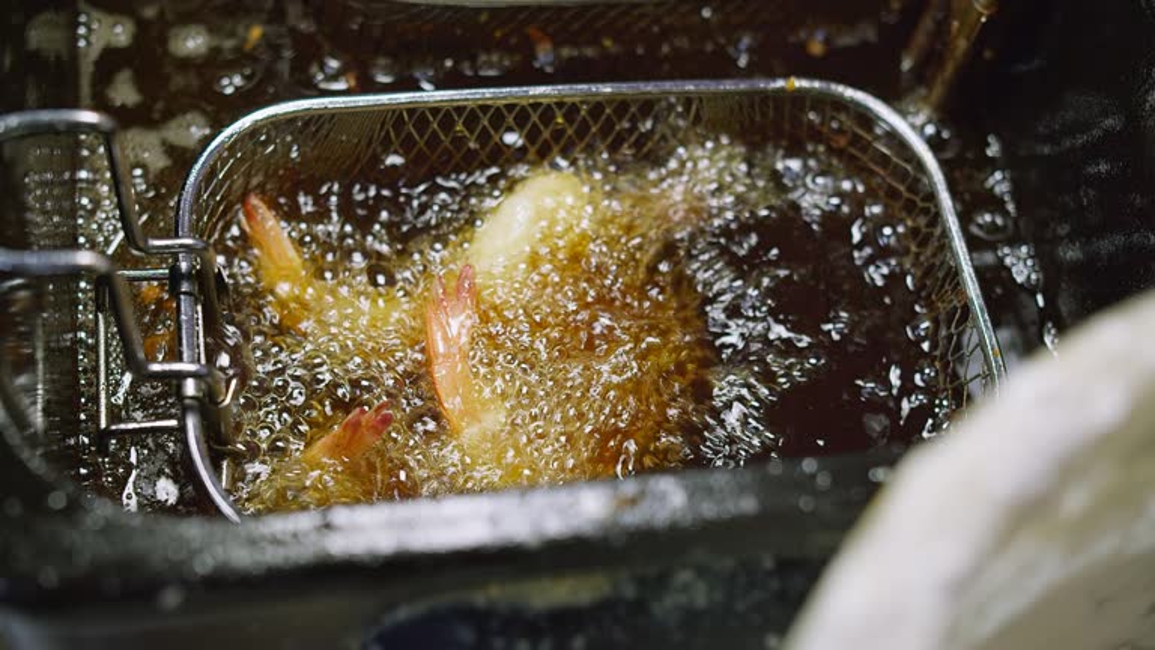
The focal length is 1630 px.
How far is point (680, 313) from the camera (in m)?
0.48
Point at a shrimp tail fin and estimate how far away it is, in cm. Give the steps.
Position in the image: (352, 435)
Edge pixels: (310, 461), (391, 413)
Size in pixels = √((391 - 310)² + (461 - 413)²) = 94 px
True size ≈ 2.6 cm
Distance = focal length × true size / size in pixels = 1630 × 2.6 / 94 = 45.1 cm
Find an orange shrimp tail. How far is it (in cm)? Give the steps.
Position in the image: (453, 346)
Edge pixels: (453, 429), (462, 268)
Size in pixels = √((462 - 453)² + (429 - 268)²) = 161 px
True size ≈ 4.5 cm
Distance = focal length × true size / size in pixels = 1630 × 4.5 / 161 = 45.6 cm
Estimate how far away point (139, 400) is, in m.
0.46
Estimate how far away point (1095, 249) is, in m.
0.49
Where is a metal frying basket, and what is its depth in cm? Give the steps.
Position in the image: (617, 133)
Edge pixels: (232, 127), (954, 211)
Size in pixels = √((954 - 232)² + (211 - 127)²) = 727 px
True size ≈ 22.1 cm
Distance = focal length × true size / size in pixels = 1630 × 22.1 / 727 = 49.6 cm
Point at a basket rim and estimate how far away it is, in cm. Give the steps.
Position in the image: (561, 95)
Edge pixels: (176, 233), (934, 155)
Size in pixels = √((934 - 176)² + (233 - 155)²) = 762 px
True size ≈ 21.9 cm
Distance = focal length × true size / size in pixels = 1630 × 21.9 / 762 = 46.8 cm
